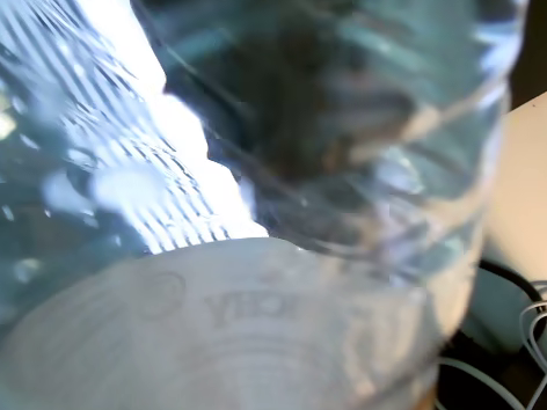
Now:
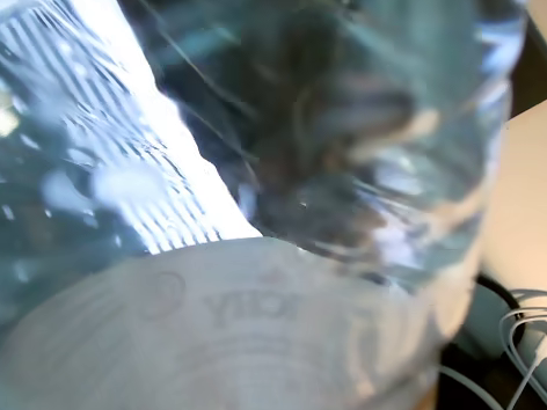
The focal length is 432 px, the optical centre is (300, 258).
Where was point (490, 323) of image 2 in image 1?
[509, 316]
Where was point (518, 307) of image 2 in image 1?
[540, 299]
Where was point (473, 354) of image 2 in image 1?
[489, 349]
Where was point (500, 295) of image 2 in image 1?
[520, 287]
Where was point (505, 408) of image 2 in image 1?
[526, 405]
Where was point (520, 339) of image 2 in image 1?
[542, 334]
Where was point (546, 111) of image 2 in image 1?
out of view
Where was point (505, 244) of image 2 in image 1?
[528, 233]
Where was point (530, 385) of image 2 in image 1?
out of view
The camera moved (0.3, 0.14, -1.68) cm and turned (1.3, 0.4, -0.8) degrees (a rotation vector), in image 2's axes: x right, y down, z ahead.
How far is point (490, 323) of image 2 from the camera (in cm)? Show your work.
In image 1: (509, 316)
Lens distortion: small
Without the rotation = (509, 316) rotated by (-1.3, -0.4, 0.8) degrees = (505, 329)
Parallax in x = 505 − 490 = 15 px
Pixels from centre = 505 − 300 = 205 px
Depth = (focal length × move right − pixels from centre × move ahead) ÷ parallax = (432 × 0.3 − 205 × (-1.68)) ÷ 15 = (129.6 − (-344.4)) ÷ 15 = 474 ÷ 15 = 31.6 cm
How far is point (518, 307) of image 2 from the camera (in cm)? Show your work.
In image 1: (540, 299)
Lens distortion: small
Without the rotation = (540, 299) rotated by (-1.3, -0.4, 0.8) degrees = (536, 312)
Parallax in x = 536 − 518 = 18 px
Pixels from centre = 536 − 300 = 236 px
Depth = (focal length × move right − pixels from centre × move ahead) ÷ parallax = (432 × 0.3 − 236 × (-1.68)) ÷ 18 = (129.6 − (-396.48)) ÷ 18 = 526.08 ÷ 18 = 29.2 cm
